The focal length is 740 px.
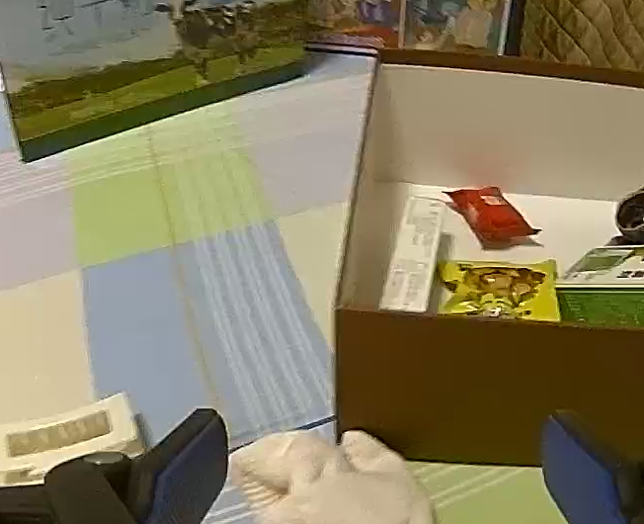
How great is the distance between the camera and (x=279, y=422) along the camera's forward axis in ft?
1.35

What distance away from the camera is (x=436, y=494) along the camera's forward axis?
37.4 cm

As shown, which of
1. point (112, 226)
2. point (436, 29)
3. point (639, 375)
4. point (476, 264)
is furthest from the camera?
point (436, 29)

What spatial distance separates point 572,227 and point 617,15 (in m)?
0.43

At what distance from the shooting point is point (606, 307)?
1.358 ft

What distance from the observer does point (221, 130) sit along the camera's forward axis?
2.016 ft

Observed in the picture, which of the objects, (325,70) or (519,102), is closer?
(519,102)

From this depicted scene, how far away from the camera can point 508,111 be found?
503 millimetres

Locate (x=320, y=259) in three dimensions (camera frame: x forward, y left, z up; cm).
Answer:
(50.5, 0.1, 0.2)

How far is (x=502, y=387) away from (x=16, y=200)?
1.337 feet

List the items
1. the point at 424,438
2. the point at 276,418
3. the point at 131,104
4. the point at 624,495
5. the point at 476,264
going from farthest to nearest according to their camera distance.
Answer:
1. the point at 131,104
2. the point at 476,264
3. the point at 276,418
4. the point at 424,438
5. the point at 624,495

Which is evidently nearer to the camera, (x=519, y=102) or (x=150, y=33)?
(x=519, y=102)

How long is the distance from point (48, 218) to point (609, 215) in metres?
0.43

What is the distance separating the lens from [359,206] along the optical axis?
0.39 m

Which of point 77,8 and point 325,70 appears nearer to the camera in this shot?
point 77,8

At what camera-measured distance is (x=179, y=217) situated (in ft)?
1.76

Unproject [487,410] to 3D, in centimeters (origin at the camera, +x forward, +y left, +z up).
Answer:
(34.9, -8.0, -7.3)

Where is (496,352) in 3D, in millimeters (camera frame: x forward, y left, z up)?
(318, -77, -40)

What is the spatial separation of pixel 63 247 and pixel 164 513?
0.44 meters

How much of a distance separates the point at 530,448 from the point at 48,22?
17.72 inches

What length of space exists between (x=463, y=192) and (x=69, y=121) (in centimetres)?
32.5

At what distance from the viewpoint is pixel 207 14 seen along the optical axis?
0.58 meters

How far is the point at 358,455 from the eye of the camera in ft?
1.18
